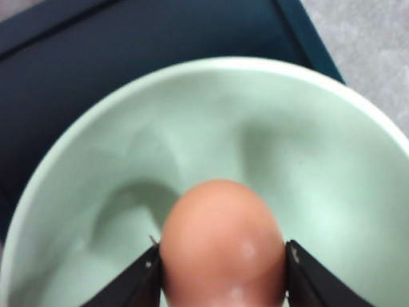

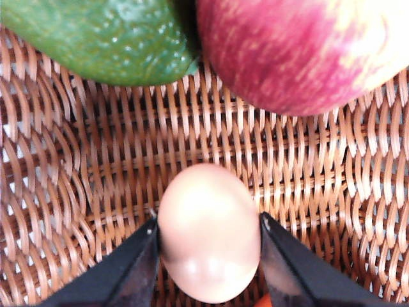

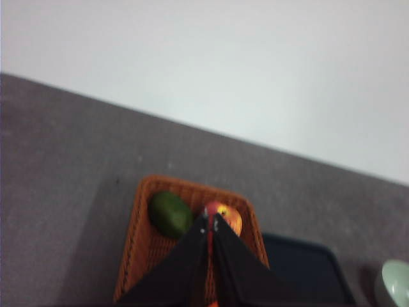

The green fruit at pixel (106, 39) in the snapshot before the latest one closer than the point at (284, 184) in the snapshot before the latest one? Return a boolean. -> true
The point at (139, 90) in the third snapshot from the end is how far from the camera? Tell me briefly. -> That's 10.7 cm.
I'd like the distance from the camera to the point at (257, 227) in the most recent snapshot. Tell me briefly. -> Roughly 46.0 cm.
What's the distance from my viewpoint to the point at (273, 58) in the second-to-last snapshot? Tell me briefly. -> The depth is 7.2 cm.
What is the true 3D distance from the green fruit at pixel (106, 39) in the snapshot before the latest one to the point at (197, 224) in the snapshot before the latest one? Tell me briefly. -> Around 6.9 cm.
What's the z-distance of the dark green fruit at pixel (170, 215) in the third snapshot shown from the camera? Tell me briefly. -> Around 42.5 cm.
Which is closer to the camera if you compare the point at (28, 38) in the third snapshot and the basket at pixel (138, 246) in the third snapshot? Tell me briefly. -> The basket at pixel (138, 246) in the third snapshot is nearer the lens.
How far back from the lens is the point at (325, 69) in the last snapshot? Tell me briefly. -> 72.3 cm.
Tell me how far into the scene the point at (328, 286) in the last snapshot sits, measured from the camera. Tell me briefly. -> It's 49.6 cm away.
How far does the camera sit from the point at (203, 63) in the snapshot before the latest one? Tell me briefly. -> Estimated at 13.3 cm.
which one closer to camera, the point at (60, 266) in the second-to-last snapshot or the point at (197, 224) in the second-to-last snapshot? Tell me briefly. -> The point at (197, 224) in the second-to-last snapshot is nearer.
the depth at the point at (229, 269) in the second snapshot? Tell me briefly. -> Looks like 10.9 cm.
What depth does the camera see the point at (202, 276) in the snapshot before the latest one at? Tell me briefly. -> Roughly 10.8 cm.
